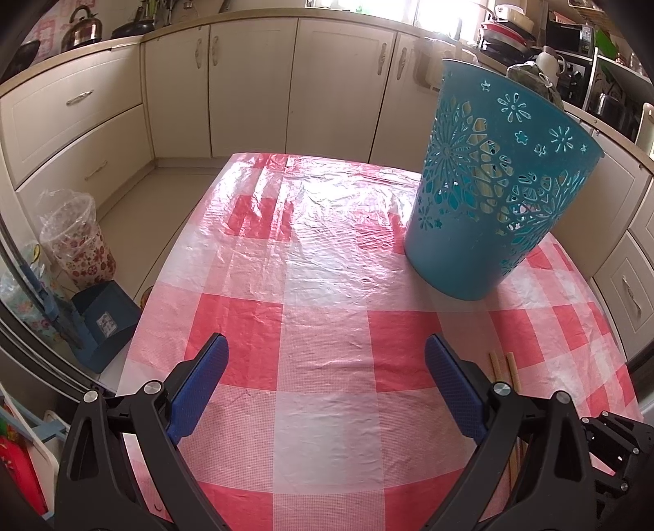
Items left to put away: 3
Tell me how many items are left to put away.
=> There are 3 items left to put away.
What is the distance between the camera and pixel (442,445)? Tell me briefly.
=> Looks like 10.4 cm.
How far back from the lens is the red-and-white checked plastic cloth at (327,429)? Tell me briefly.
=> Looks like 10.9 cm.
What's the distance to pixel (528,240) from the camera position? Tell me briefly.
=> Close to 12.6 cm.
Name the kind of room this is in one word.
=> kitchen
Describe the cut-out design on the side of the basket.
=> flowers and small stars
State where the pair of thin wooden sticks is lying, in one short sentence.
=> The wooden sticks are lying on the checked tablecloth, near the right gripper finger.
